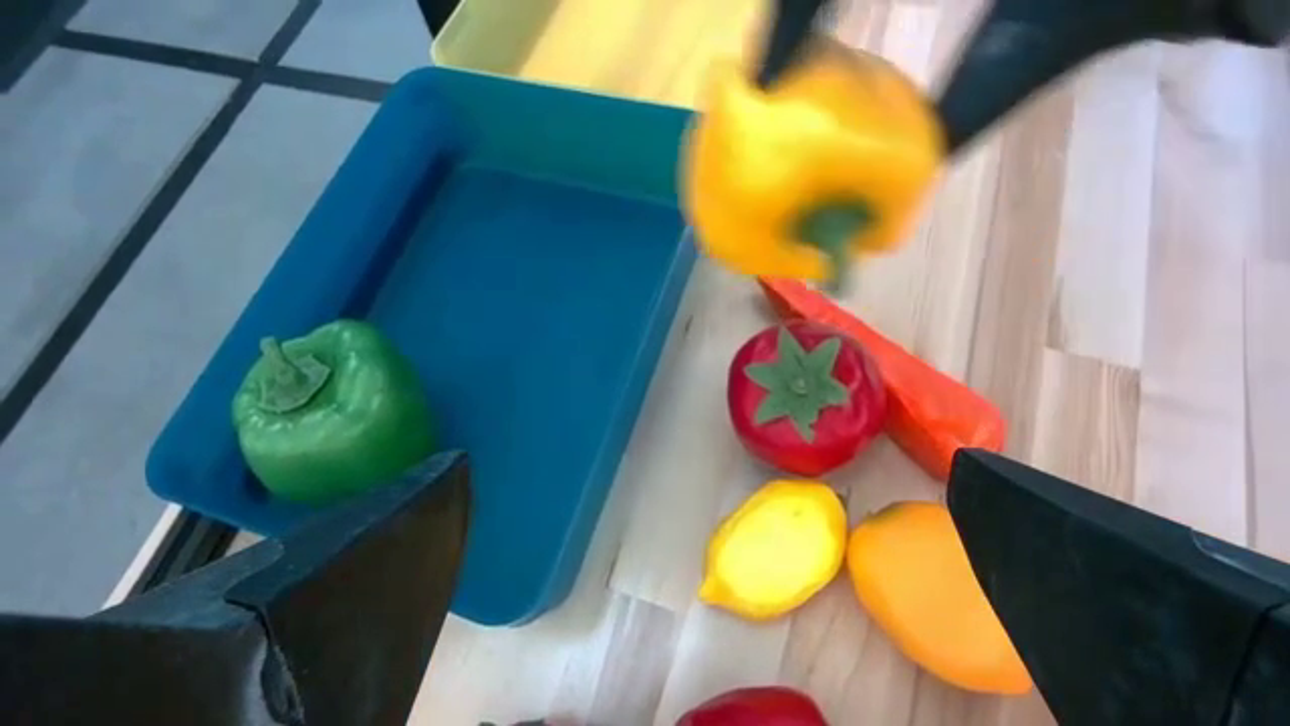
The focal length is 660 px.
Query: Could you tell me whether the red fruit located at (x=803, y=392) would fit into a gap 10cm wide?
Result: yep
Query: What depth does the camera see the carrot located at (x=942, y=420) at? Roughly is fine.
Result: The carrot located at (x=942, y=420) sits about 29cm away.
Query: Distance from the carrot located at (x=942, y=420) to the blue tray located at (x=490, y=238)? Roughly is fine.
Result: Estimated: 27cm.
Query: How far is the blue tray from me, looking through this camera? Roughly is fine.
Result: The depth is 39cm.
